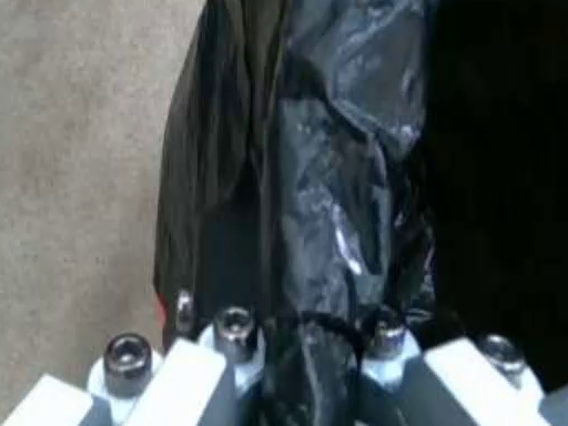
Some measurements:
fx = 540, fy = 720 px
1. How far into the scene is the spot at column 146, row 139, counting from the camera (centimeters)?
about 48.9 centimeters
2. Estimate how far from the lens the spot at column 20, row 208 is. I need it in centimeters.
about 42.2 centimeters
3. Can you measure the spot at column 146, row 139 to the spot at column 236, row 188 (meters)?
about 0.387 meters
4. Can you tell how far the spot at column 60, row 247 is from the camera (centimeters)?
about 43.0 centimeters
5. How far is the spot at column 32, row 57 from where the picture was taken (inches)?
about 17.9 inches
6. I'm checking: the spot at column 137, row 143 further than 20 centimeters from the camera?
yes
